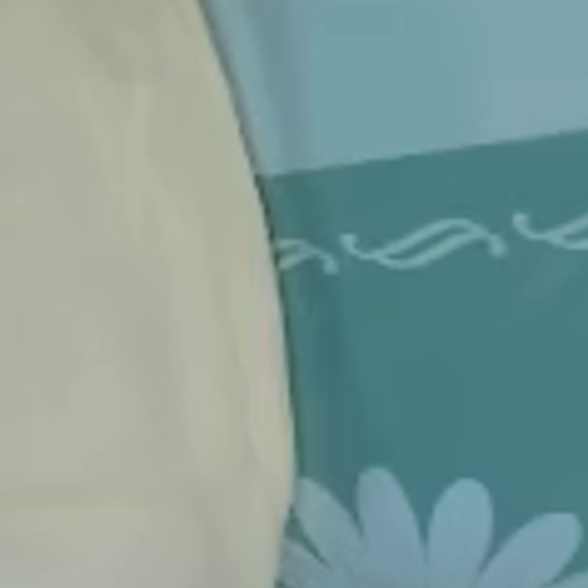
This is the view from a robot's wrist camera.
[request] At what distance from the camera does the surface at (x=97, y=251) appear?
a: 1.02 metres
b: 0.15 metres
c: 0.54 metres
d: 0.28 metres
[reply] d
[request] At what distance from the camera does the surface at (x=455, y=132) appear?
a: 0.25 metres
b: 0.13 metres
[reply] a
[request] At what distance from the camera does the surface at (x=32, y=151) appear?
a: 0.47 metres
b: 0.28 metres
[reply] b
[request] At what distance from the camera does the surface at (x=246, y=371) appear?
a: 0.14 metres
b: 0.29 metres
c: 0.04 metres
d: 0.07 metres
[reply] b
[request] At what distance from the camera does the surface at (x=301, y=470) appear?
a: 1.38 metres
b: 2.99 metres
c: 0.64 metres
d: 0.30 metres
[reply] d
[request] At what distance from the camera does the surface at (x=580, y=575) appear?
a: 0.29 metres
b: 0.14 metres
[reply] a
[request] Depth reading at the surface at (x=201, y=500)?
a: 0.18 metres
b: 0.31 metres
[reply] b
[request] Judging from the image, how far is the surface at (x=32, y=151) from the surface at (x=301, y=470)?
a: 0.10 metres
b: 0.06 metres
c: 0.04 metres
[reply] a
